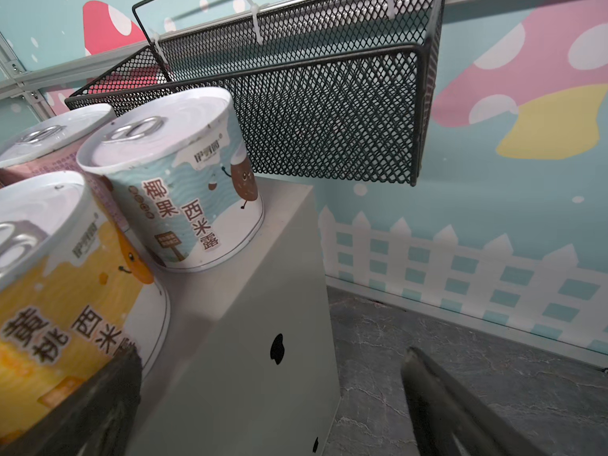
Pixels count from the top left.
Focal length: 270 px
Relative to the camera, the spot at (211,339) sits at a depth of 4 in.
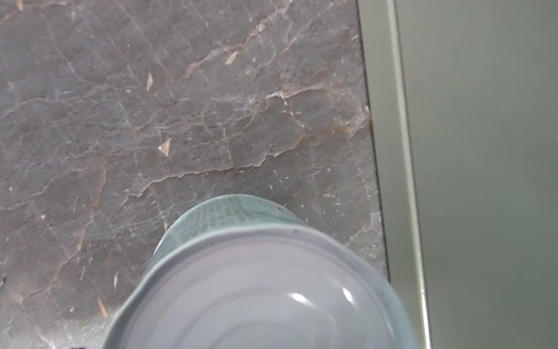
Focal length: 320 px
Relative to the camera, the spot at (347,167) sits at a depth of 5 in.
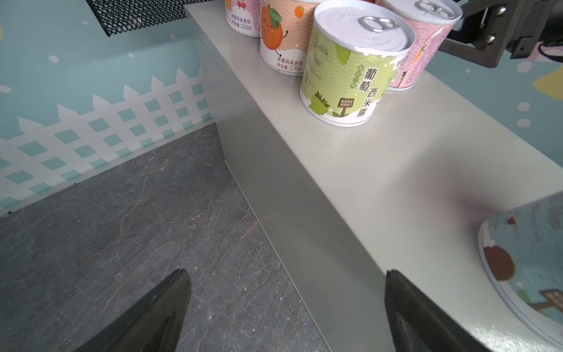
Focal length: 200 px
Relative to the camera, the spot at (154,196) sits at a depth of 19 in.
